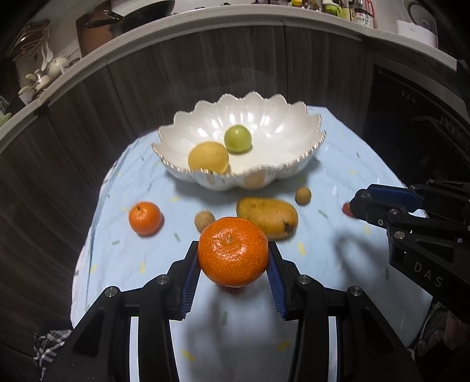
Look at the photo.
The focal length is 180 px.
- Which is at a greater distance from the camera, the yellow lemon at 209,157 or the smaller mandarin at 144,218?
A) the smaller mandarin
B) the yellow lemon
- B) the yellow lemon
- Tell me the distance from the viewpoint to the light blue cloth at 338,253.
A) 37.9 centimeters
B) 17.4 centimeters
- B) 17.4 centimeters
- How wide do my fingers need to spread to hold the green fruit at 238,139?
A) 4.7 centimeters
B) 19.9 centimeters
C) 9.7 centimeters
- A) 4.7 centimeters
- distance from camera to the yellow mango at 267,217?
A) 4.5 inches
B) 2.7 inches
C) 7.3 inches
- C) 7.3 inches
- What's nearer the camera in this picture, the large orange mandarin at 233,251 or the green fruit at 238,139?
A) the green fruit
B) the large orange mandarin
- B) the large orange mandarin
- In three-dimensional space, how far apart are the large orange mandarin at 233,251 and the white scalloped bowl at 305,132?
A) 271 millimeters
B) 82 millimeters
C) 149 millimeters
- A) 271 millimeters
